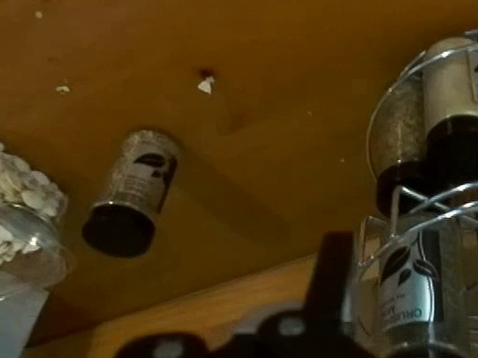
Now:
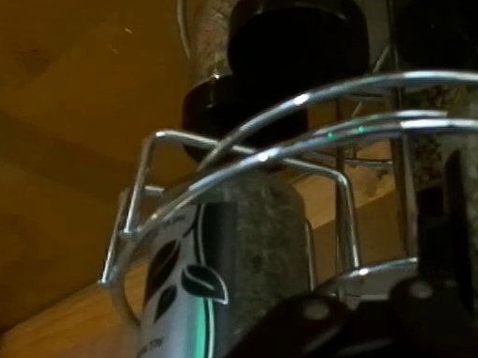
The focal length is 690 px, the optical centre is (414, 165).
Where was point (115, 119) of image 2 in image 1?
[271, 170]
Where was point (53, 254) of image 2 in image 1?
[171, 264]
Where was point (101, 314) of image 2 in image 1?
[196, 318]
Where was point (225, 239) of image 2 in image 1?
[435, 248]
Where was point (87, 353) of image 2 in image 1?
hidden
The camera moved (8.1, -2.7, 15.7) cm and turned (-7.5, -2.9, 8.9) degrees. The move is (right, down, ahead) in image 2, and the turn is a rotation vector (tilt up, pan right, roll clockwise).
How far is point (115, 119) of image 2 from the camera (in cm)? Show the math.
In image 1: (271, 170)
Lens distortion: small
Without the rotation = (271, 170) rotated by (7.5, 2.9, -8.9) degrees = (302, 99)
Parallax in x = 302 - 115 = 187 px
Pixels from centre = 302 - 414 = -112 px
Depth = (focal length × move right - pixels from centre × move ahead) / parallax = (690 × 8.1 - (-112) × 15.7) / 187 = (5589 - (-1758.4)) / 187 = 7347.4 / 187 = 39.3 cm
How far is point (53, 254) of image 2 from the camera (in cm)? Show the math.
In image 1: (171, 264)
Lens distortion: small
Without the rotation = (171, 264) rotated by (7.5, 2.9, -8.9) degrees = (223, 205)
Parallax in x = 223 - 53 = 170 px
Pixels from centre = 223 - 414 = -191 px
Depth = (focal length × move right - pixels from centre × move ahead) / parallax = (690 × 8.1 - (-191) × 15.7) / 170 = (5589 - (-2998.7)) / 170 = 8587.7 / 170 = 50.5 cm
